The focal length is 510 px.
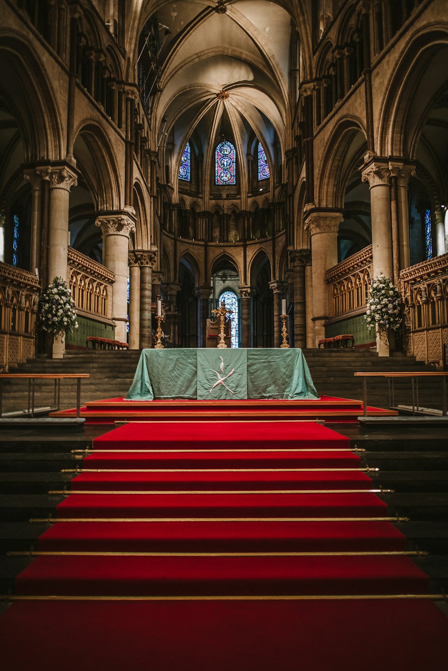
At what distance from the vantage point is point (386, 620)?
2920 mm

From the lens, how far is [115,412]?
6555 mm

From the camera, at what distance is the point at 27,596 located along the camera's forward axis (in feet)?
10.6

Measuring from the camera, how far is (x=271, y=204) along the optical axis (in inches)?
1196

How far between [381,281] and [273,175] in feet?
64.3

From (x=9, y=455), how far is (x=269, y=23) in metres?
25.1

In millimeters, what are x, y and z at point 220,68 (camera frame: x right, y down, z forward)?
(-182, -14495, 27453)

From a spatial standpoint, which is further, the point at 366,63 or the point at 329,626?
the point at 366,63

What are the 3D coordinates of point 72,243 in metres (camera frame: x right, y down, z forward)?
(-7.92, -4.84, 26.50)

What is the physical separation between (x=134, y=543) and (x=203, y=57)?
27.4 metres

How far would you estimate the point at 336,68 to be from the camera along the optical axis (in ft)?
55.0

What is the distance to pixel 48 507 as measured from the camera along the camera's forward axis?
402cm

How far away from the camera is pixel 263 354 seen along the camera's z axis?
7.86 meters

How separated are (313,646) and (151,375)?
5.38m

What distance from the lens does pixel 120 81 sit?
713 inches

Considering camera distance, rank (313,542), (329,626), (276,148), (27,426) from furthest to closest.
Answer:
(276,148) > (27,426) > (313,542) > (329,626)

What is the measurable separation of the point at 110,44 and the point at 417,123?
10.8m

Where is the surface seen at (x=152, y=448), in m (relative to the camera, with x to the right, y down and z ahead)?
(-0.70, 1.13, 5.02)

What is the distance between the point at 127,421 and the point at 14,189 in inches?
667

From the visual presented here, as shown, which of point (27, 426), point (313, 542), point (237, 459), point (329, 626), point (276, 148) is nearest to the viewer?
point (329, 626)

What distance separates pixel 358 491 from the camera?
14.0 ft

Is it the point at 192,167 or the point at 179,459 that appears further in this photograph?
the point at 192,167

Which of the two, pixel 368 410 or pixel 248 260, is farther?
pixel 248 260
